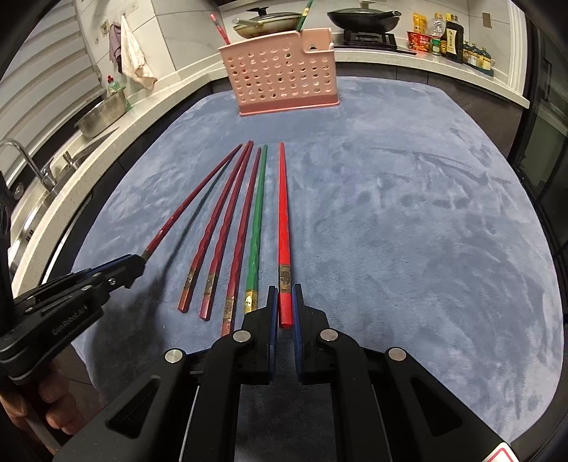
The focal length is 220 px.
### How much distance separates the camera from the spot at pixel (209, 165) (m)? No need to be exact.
about 0.28 meters

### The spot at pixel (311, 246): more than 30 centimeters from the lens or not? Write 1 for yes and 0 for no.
0

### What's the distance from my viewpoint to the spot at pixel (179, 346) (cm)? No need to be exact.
about 15 centimeters

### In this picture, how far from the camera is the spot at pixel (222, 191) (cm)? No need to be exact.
about 24 centimeters

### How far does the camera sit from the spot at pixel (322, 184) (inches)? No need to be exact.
about 9 inches

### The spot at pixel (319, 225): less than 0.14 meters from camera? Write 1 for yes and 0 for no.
0

